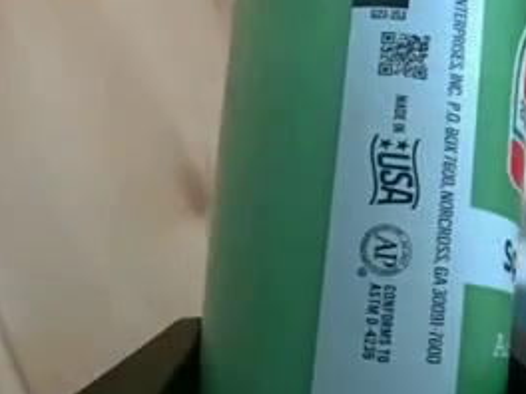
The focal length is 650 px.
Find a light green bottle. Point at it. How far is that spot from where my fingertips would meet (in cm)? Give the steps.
Where the fingertips would meet: pixel (345, 350), depth ≈ 10.9 cm
Light green bottle: pixel (371, 158), depth ≈ 8.0 cm
Forward = object depth - fingertip depth = 8.0 - 10.9 = -2.9 cm
Right of the fingertips ≈ 0.0 cm
Down from the fingertips ≈ -2.8 cm
Total distance = √(forward² + right² + down²) = √((-2.9)² + 0.0² + (-2.8)²) = 4.0 cm
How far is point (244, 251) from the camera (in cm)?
8.5
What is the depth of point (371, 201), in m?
0.080
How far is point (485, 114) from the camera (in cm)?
8.4
